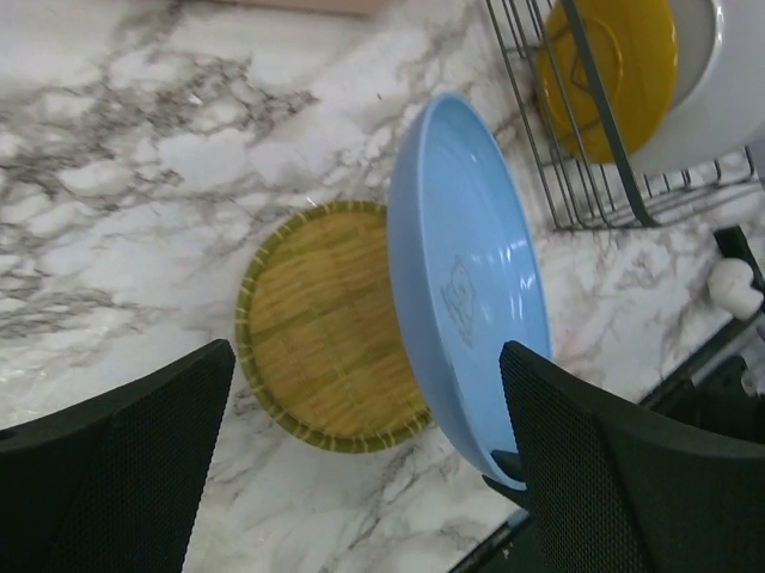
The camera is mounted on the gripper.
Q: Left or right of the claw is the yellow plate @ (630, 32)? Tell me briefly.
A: right
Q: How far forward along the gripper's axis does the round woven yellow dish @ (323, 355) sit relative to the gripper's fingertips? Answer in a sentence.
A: I'd say 9.6 cm.
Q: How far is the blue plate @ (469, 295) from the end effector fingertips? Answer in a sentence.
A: The blue plate @ (469, 295) is 12.8 cm away.
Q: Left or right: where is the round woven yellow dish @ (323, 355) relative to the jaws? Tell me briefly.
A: Should be left.
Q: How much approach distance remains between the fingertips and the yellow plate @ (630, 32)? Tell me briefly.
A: 27.8 cm ahead.
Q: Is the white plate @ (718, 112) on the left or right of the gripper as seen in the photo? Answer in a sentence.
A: I'd say right.
